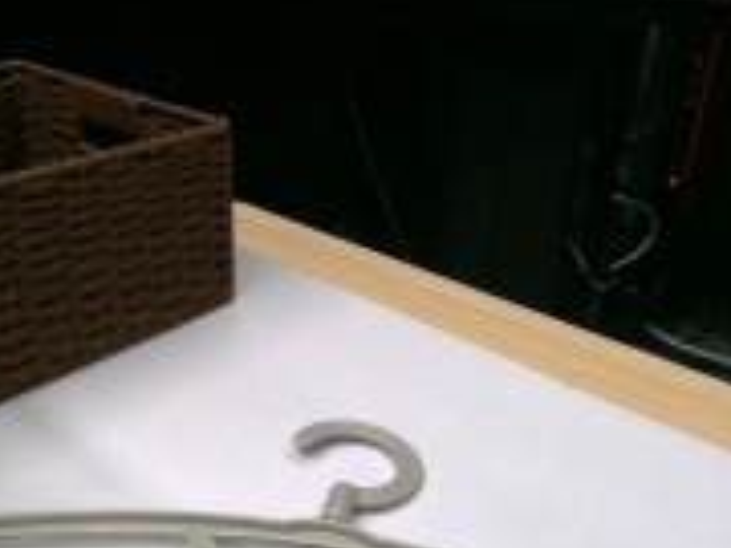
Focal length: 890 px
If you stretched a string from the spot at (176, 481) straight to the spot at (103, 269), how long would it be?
0.14 m.
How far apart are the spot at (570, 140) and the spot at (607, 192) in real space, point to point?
0.23 m.
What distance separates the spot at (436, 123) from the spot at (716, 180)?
0.50 m.
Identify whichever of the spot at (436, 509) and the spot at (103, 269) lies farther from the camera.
The spot at (103, 269).
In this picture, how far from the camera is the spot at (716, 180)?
1.68 m.
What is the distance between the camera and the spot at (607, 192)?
1.73 m.
